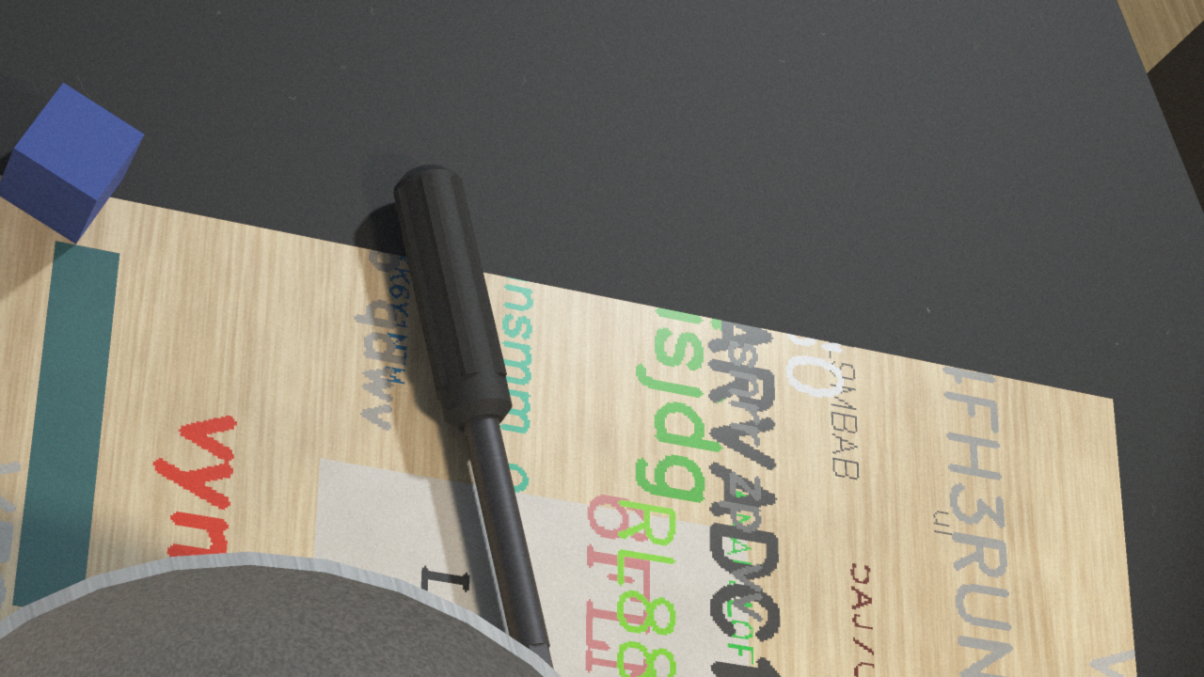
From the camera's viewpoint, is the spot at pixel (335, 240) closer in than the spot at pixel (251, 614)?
no
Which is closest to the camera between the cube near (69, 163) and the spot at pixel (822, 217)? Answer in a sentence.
The closer one is the cube near (69, 163).
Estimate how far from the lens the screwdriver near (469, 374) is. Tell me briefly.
Maybe 676 mm.
